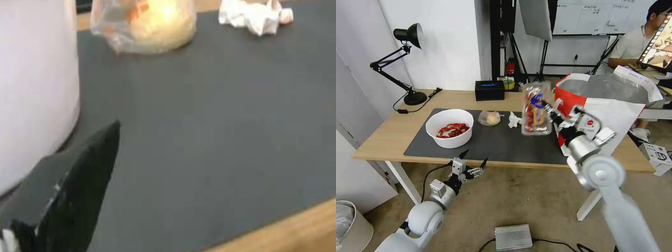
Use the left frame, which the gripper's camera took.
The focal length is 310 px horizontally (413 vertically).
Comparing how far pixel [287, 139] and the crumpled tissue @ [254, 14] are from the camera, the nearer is pixel [287, 139].
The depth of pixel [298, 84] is 10.7 inches.
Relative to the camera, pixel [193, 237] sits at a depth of 6.0 inches.
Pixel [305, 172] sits 7.0 inches from the camera.
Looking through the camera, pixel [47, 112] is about 8.0 inches away.
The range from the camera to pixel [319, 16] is 17.6 inches.
